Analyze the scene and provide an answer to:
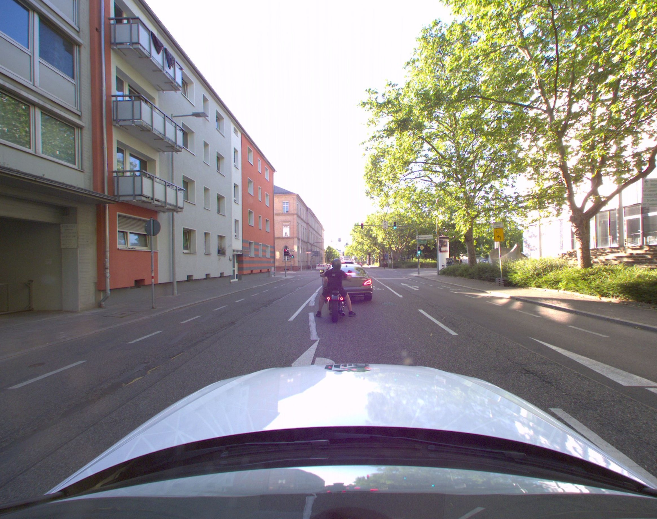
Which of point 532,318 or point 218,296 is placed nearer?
point 532,318

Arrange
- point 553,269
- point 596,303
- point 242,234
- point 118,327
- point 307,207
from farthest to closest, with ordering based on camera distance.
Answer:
point 307,207, point 242,234, point 553,269, point 596,303, point 118,327

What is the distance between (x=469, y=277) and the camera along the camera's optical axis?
19.4 meters

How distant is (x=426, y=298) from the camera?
10.6 metres

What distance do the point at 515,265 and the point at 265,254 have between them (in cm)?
2199

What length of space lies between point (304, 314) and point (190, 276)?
400 inches

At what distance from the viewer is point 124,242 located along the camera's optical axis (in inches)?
451

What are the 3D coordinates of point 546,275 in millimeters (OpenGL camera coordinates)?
(9709, -712, -11612)

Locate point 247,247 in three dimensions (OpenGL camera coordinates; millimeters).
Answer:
(-6825, 1016, -23728)

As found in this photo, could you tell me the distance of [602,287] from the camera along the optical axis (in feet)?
29.3

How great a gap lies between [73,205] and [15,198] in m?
1.22

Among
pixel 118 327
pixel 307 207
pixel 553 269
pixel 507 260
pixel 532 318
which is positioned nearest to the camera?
pixel 532 318

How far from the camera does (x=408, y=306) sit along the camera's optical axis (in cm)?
906

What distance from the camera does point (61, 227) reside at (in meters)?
9.50

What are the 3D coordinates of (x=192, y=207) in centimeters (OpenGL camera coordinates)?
(-747, 286, -1554)

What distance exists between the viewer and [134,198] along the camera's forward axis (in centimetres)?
1040

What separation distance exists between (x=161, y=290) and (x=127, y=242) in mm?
2727

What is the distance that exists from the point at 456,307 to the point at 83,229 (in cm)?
1249

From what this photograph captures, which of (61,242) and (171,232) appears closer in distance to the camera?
(61,242)

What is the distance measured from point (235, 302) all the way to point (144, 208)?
5.56 metres

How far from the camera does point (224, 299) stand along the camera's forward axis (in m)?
12.6

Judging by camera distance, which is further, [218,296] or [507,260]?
[507,260]

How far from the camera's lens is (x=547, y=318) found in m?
6.87
